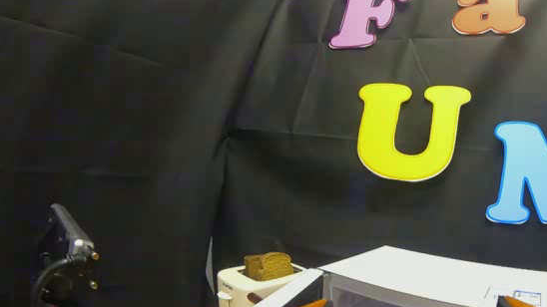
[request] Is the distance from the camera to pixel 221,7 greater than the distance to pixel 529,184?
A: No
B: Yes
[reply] B
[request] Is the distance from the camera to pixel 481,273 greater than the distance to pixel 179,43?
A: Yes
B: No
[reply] B
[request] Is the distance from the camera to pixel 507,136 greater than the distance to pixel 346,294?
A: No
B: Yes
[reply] B
